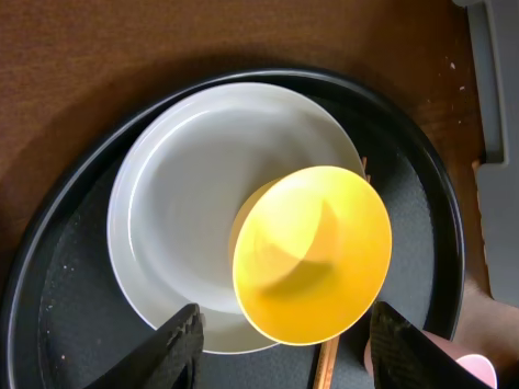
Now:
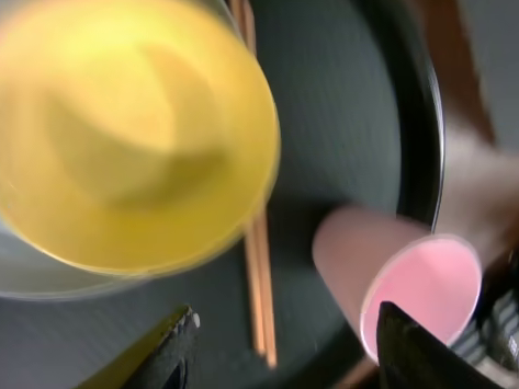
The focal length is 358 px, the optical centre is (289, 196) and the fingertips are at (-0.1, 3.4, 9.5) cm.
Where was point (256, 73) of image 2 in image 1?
[380, 211]
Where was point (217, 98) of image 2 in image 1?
[339, 230]
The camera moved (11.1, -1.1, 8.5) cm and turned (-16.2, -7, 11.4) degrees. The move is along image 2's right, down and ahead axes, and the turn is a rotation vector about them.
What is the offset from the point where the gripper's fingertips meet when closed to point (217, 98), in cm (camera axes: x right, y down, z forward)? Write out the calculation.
Same point in image 1: (339, 230)
Lens distortion: small
Corrected for the turn = (339, 230) rotated by (16.2, 7, -11.4) degrees = (382, 112)
Disparity in x = 382 - 217 = 165 px
Pixels from centre = 382 - 289 = 93 px
Depth = (focal length × move right - pixels from centre × move ahead) / disparity = (358 × 11.1 - 93 × 8.5) / 165 = (3973.8 - 790.5) / 165 = 3183.3 / 165 = 19.3 cm
Right of the camera = (x - centre x) × depth / focal length = (217 - 289) × 19.3 / 358 = -3.9 cm
Down from the camera = (y - centre y) × depth / focal length = (98 - 196) × 19.3 / 358 = -5.3 cm
From the fingertips = (right, down, depth) - fingertips = (-3.9, -5.3, 19.3) - (-0.1, 3.4, 9.5) = (-3.8, -8.7, 9.8) cm
Between the fingers? no
